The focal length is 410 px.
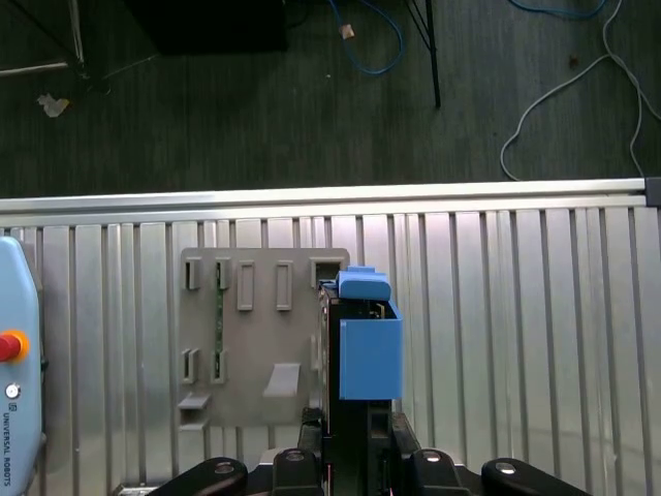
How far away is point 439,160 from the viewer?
1.363 m

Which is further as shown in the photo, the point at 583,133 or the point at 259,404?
the point at 583,133

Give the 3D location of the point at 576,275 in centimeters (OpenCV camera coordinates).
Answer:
(31.9, 2.9, 52.5)

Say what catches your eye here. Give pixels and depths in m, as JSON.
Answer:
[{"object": "ribbed metal table", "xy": [516, 341], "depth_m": 0.519}, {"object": "grey holder plate", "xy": [257, 331], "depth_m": 0.496}, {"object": "red button", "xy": [8, 347], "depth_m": 0.436}, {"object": "floor", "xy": [558, 94], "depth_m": 1.393}]

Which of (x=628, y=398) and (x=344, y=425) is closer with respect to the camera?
(x=344, y=425)

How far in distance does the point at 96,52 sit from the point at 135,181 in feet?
1.483

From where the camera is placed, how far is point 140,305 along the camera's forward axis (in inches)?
19.77

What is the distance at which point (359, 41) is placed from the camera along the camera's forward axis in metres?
1.371

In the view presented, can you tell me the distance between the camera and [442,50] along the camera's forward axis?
54.36 inches

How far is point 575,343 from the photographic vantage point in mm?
522

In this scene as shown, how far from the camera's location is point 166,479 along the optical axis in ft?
1.626

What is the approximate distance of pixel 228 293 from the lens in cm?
49.5

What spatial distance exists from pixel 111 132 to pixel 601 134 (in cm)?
165.6

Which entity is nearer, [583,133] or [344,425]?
[344,425]

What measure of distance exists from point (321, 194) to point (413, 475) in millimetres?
432

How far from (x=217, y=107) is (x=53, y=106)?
53.1cm

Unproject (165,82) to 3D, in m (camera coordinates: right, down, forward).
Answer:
(-0.546, -0.566, 1.340)

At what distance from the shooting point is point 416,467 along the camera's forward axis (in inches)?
4.08
